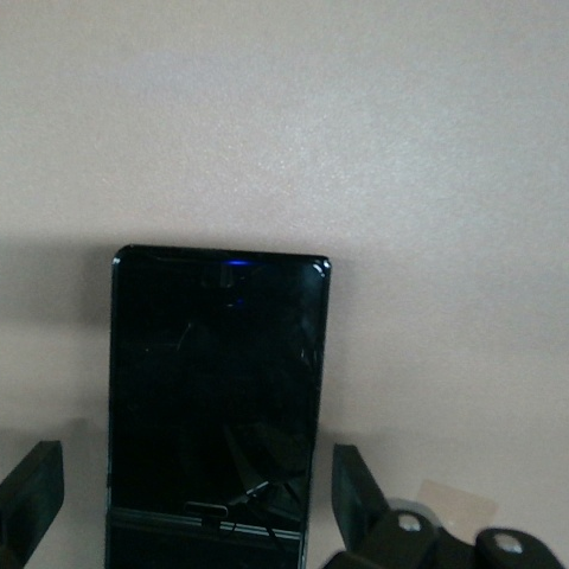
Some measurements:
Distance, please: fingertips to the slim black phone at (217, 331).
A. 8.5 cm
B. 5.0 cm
B. 5.0 cm
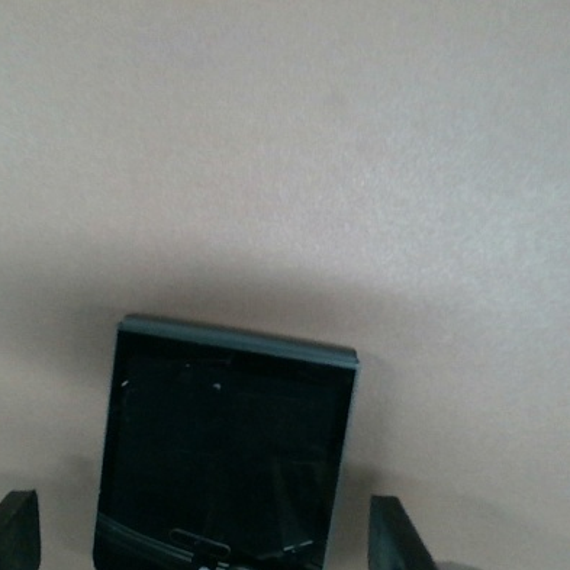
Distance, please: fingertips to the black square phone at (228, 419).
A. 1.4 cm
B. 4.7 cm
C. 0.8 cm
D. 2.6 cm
D. 2.6 cm
